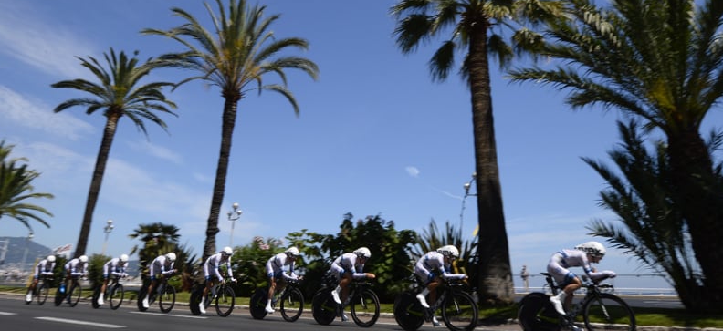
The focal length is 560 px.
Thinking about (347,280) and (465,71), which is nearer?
(347,280)

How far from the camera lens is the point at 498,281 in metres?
14.7

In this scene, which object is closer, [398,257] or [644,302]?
[398,257]

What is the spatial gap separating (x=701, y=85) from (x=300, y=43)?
1728 centimetres

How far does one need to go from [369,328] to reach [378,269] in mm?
6842

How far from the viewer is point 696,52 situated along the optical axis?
13.3m

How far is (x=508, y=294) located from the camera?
14606 millimetres

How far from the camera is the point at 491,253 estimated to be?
15.0 m

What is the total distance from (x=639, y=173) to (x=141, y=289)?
1422cm

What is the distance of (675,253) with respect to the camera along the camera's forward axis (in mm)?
13013

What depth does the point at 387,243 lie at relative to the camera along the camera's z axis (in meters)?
18.2

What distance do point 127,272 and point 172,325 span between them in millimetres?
9225

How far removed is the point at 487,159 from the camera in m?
15.9

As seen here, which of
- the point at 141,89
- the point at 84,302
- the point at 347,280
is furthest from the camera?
the point at 141,89

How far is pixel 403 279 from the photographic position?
698 inches

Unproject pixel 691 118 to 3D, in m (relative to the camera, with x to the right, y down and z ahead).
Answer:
(7.91, -1.12, 13.32)

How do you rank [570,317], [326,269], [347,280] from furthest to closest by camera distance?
[326,269] > [347,280] > [570,317]

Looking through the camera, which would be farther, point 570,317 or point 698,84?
point 698,84

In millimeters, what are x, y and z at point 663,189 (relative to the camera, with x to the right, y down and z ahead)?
(7148, 561, 13205)

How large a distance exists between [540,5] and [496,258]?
7648 millimetres

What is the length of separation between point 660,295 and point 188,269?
24280 millimetres

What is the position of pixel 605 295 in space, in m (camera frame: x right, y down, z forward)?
(3.74, 2.00, 8.58)

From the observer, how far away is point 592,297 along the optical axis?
8.72m
